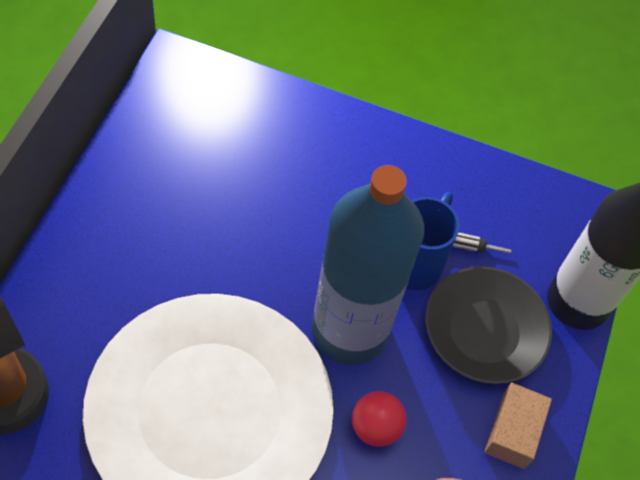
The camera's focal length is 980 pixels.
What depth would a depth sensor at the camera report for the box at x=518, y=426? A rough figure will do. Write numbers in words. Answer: one hundred three centimetres
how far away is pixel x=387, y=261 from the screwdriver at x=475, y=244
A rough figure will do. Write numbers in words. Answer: thirty centimetres
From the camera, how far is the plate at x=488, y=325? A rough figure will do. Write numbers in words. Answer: one hundred twelve centimetres
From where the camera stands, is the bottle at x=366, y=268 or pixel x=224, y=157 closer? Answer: the bottle at x=366, y=268
